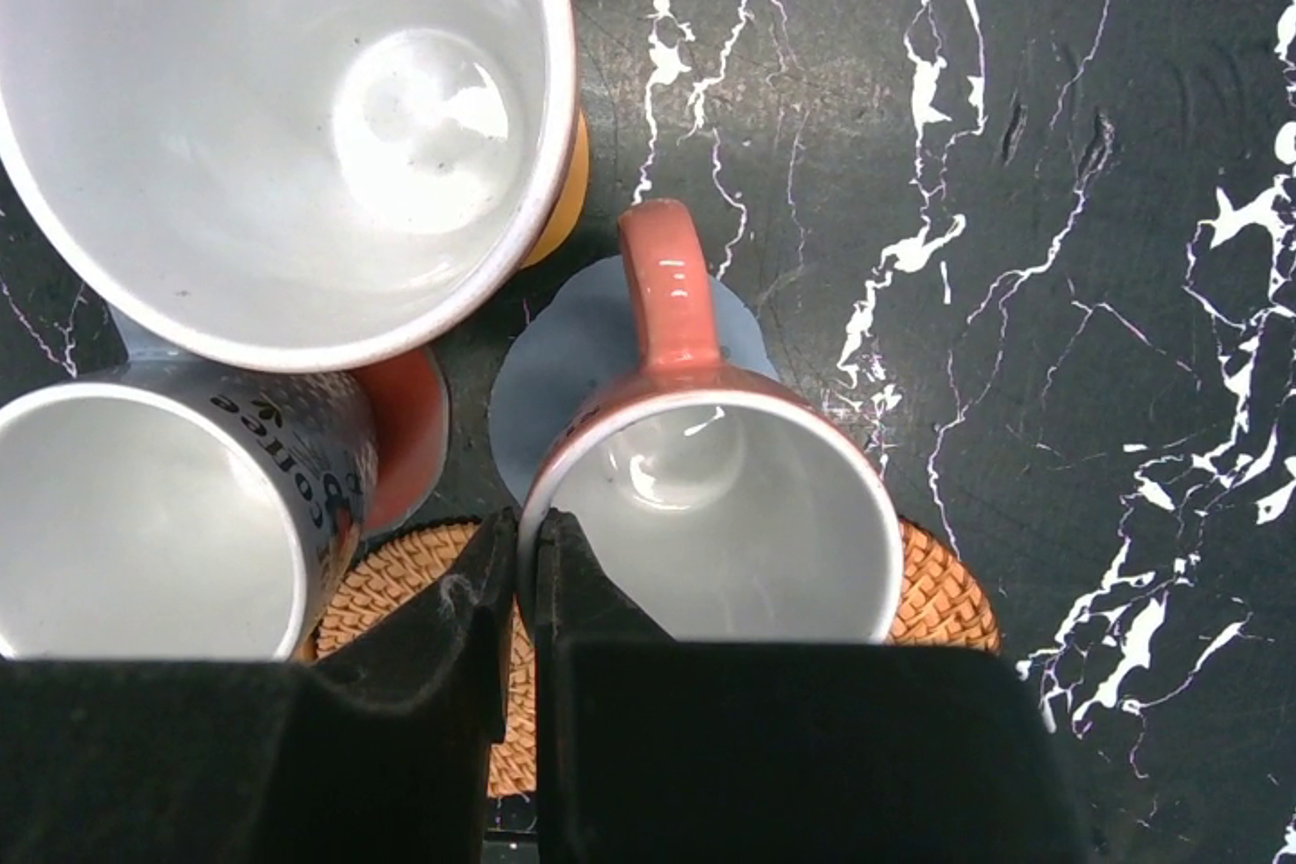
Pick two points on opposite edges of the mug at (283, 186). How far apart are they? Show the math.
True span ≈ 7.6 cm
Endpoints: (15, 186), (560, 186)
Span in pixels = 560 - 15 = 545 px
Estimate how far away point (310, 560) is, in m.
0.143
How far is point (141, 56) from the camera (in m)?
0.119
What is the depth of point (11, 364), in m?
0.228
